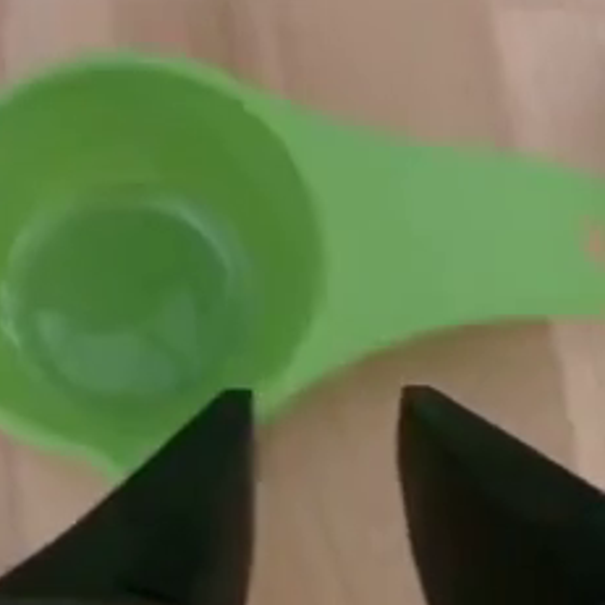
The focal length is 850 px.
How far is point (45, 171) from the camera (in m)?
0.164
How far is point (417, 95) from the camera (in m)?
0.203
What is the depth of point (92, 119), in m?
0.159
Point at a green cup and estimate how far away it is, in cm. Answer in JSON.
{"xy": [158, 242], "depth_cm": 18.1}
